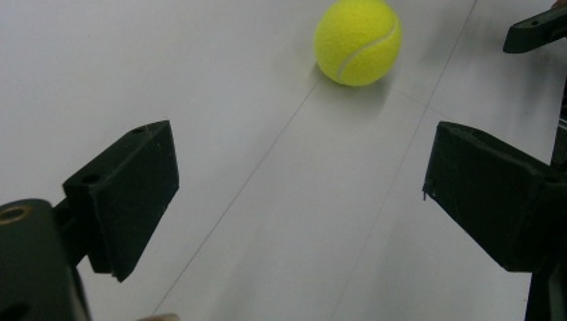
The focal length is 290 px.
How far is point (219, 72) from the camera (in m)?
0.244
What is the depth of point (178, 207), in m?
0.191
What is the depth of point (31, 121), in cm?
20.7
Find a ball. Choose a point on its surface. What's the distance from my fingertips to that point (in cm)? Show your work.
Where the fingertips would meet: pixel (296, 148), depth ~ 10.8 cm
Ball: pixel (359, 42), depth ~ 20.1 cm
Ahead = object depth - fingertip depth = 20.1 - 10.8 = 9.3 cm
Right of the fingertips ~ 4.8 cm
Down from the fingertips ~ -7.8 cm
Total distance = sqrt(ahead**2 + right**2 + down**2) = sqrt(9.3**2 + 4.8**2 + (-7.8)**2) = 13.1 cm
